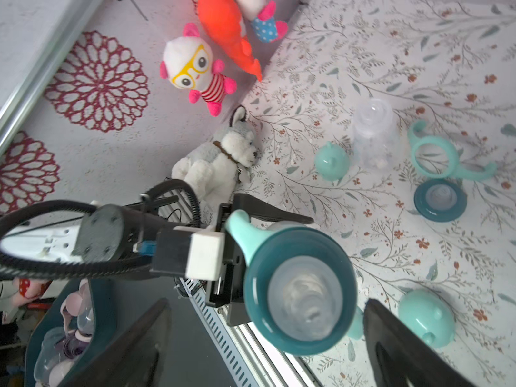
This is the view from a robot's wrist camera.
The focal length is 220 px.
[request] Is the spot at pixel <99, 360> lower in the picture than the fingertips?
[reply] Yes.
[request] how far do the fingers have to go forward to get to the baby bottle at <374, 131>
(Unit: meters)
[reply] About 0.25 m along the axis.
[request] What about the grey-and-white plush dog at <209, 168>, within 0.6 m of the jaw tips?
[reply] Yes
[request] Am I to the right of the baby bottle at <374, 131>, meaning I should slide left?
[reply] No
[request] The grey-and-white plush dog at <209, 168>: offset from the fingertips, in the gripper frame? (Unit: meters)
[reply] The gripper should go 0.14 m left, 0.09 m down and 0.40 m forward.
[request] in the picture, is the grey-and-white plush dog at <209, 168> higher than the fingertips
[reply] Yes.
